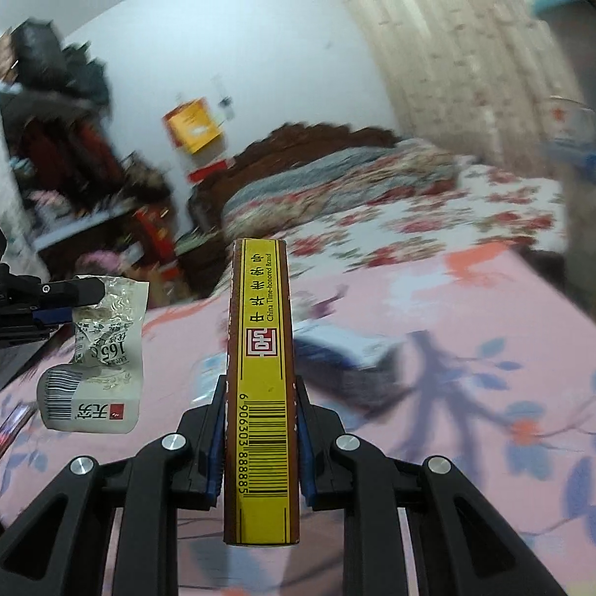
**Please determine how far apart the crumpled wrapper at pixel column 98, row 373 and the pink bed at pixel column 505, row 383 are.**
around 0.307 m

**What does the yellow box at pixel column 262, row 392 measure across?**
around 0.023 m

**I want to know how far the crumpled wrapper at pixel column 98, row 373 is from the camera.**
around 0.160 m

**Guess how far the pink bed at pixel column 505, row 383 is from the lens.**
around 0.188 m

